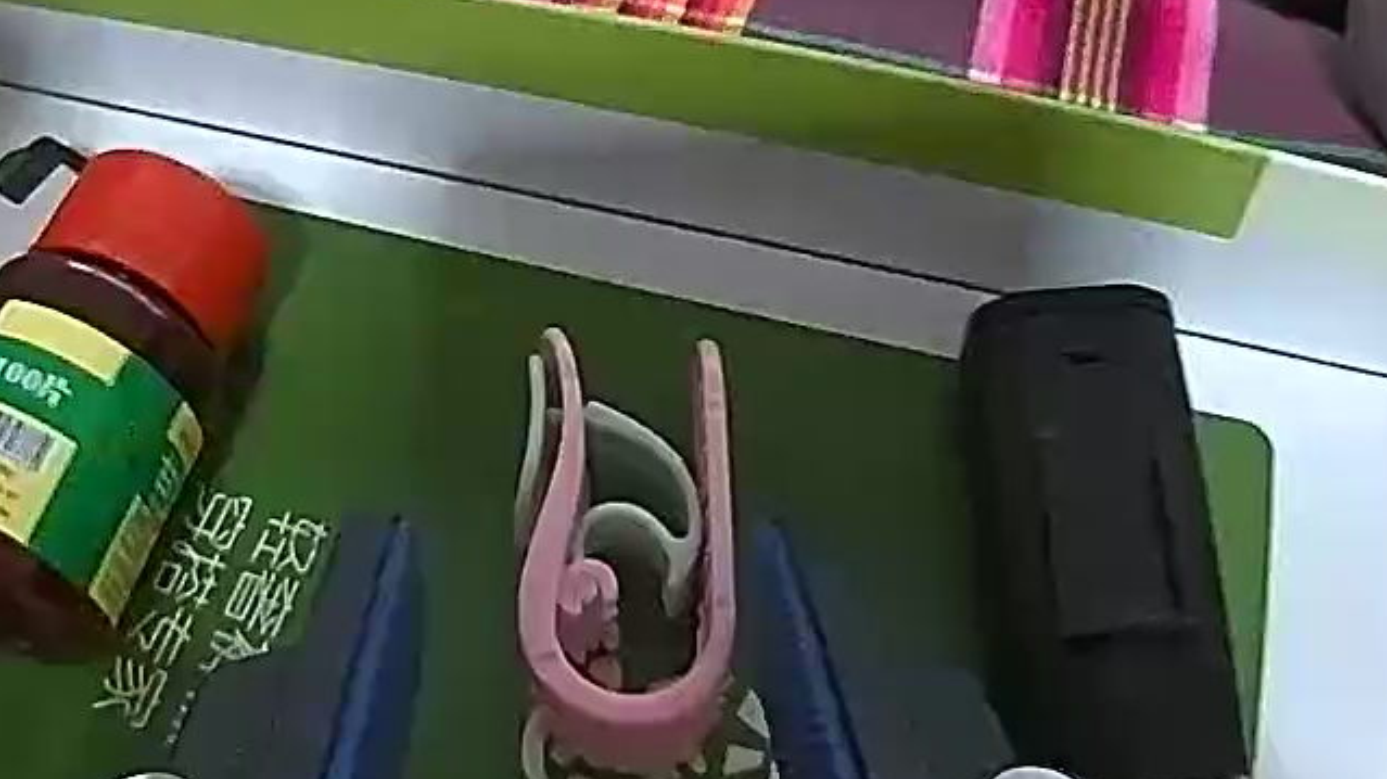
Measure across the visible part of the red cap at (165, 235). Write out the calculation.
Physical size ≈ 2.7 cm
Opposite edges: (73, 183), (262, 290)
Apparent size = √((262 - 73)² + (290 - 183)²) = 217 px
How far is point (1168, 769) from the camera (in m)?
0.109
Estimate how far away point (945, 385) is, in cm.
16.2
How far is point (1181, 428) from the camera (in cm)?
13.2
